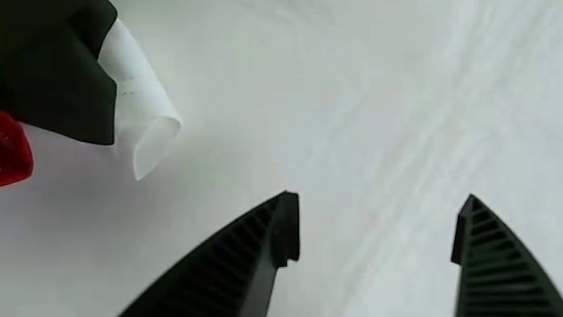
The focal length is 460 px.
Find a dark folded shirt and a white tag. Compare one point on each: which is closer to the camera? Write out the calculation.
Dark folded shirt: at (44, 10), depth ≈ 15.8 cm
White tag: at (137, 106), depth ≈ 18.5 cm
Depths: 15.8 < 18.5
Closer to the camera: dark folded shirt
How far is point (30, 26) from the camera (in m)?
0.158
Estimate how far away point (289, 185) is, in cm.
21.5
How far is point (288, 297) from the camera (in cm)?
22.8
